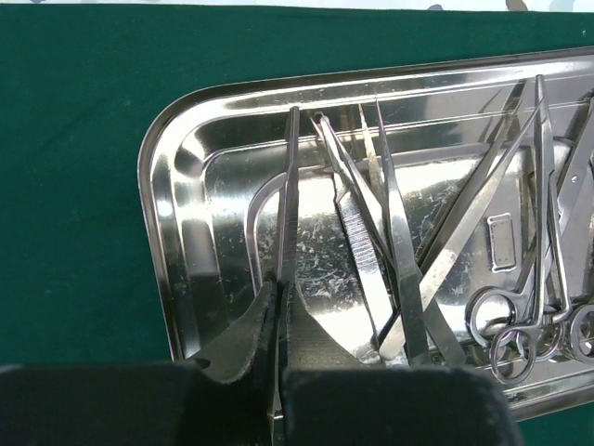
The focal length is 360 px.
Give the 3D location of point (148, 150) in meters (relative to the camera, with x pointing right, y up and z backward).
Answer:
(-0.062, 0.030, -0.145)

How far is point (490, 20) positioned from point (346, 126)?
0.279 feet

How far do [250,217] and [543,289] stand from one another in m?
0.148

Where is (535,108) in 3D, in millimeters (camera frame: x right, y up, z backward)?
(111, 56, -171)

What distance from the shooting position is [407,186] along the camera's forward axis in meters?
0.166

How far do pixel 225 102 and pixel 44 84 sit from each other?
0.226ft

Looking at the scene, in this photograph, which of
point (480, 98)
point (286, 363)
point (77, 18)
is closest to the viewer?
point (286, 363)

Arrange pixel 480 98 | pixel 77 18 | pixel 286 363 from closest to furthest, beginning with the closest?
1. pixel 286 363
2. pixel 77 18
3. pixel 480 98

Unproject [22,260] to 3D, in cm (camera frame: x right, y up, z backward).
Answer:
(-11.0, -1.4, -14.0)

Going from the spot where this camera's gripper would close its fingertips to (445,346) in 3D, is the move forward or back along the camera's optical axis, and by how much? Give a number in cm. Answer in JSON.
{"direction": "forward", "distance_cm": 2.2}

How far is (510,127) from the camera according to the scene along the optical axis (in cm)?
17.0

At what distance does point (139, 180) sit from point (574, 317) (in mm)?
213

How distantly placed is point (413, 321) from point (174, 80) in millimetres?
148

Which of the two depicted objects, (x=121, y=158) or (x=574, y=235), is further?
(x=574, y=235)

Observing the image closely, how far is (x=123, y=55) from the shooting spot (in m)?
0.142

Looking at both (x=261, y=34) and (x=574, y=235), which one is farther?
(x=574, y=235)

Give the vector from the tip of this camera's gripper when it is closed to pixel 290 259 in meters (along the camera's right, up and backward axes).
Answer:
(0.003, 0.010, -0.011)

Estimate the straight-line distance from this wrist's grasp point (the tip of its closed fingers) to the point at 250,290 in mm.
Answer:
17

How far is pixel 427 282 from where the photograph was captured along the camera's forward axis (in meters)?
0.168

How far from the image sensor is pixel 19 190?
0.455 ft

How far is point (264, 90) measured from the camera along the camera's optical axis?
0.496ft

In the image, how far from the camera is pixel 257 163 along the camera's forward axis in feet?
0.508

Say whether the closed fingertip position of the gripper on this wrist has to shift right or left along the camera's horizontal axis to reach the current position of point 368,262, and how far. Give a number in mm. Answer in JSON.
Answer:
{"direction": "right", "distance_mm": 38}

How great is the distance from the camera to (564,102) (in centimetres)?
17.3

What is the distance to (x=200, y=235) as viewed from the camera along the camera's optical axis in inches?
5.96

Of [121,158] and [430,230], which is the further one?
[430,230]

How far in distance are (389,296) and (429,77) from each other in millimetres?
101
